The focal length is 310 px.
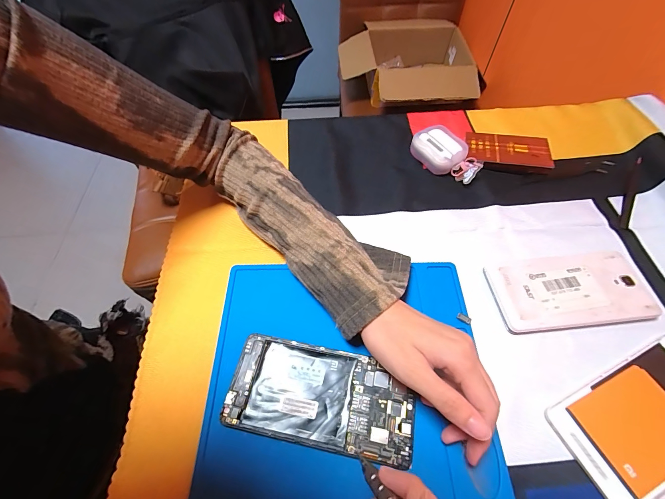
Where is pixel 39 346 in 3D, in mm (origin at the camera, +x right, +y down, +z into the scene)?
(-311, 103, 328)

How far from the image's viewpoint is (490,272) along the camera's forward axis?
309 millimetres

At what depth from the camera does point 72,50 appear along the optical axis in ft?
0.679

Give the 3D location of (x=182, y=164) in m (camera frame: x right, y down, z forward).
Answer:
(-0.148, -0.084, 0.304)

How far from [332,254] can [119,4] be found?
725mm

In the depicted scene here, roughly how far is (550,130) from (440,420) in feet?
1.488

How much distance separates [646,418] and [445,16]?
1.220 meters

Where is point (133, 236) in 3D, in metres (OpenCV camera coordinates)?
(-0.460, -0.029, 0.716)

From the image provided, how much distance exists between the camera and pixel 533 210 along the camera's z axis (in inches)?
14.11

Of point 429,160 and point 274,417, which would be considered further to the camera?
point 429,160

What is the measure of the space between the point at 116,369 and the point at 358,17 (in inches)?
46.80

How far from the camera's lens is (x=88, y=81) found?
0.217 metres

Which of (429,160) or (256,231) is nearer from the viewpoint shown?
(256,231)

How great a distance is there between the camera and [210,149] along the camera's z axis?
31.2cm

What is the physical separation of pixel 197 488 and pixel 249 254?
0.196 m

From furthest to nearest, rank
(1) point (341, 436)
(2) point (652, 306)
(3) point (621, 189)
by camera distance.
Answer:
(3) point (621, 189) → (2) point (652, 306) → (1) point (341, 436)

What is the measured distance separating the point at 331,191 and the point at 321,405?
0.236 m

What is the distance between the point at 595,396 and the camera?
252 millimetres

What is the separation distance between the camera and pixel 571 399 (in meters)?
0.251

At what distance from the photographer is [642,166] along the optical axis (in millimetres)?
376

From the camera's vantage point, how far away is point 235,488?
0.224 m

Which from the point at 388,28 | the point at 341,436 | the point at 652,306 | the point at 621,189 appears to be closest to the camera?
the point at 341,436

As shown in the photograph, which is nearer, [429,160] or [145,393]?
[145,393]
